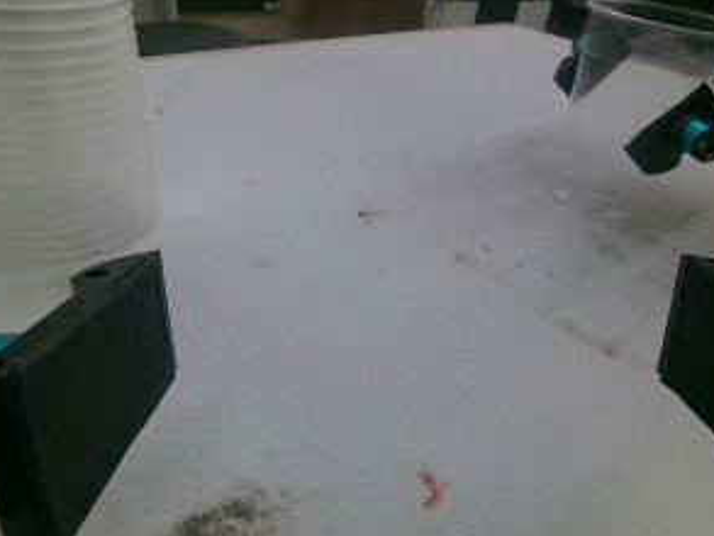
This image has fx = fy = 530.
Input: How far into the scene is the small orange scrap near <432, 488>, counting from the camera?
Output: The depth is 14.1 cm.
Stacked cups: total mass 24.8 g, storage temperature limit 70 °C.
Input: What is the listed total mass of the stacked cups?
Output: 24.8 g
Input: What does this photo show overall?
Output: A pale, stained tabletop is seen from between two black gripper fingers. A stack of translucent cups stands on the left, and a clear cup is held by another dark gripper at the upper right. Dark smudges and a tiny orange scrap are scattered on the surface.
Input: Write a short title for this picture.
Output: Grippers and plastic cups over a stained table
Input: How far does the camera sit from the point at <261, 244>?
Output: Around 22.1 cm.
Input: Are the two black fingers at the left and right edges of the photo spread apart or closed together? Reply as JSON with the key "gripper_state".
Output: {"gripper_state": "spread apart"}
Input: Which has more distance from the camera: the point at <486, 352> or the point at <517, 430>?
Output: That would be the point at <486, 352>.
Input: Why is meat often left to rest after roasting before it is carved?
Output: Resting helps the meat hold on to its juices, so less runs out when it is cut.
